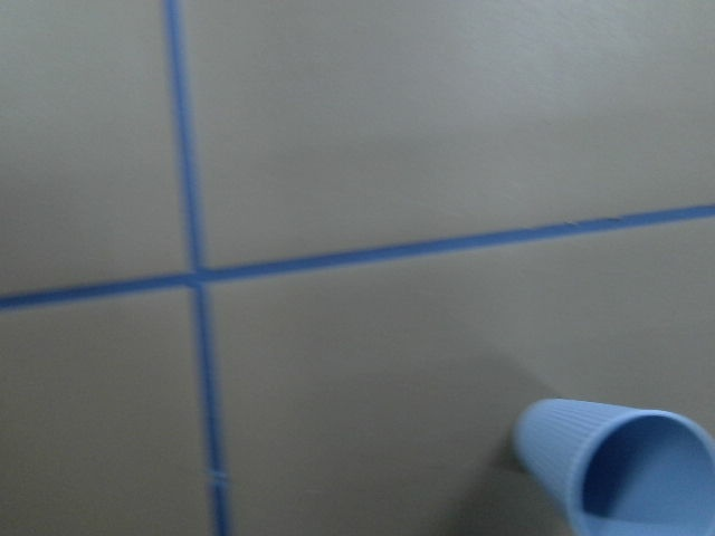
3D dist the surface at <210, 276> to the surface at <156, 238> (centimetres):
4.5
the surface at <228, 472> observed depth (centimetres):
34.9
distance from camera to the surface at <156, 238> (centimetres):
35.6
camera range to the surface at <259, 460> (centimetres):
35.1
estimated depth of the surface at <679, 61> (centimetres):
39.7
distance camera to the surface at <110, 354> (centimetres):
34.8
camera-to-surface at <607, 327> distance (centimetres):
37.7
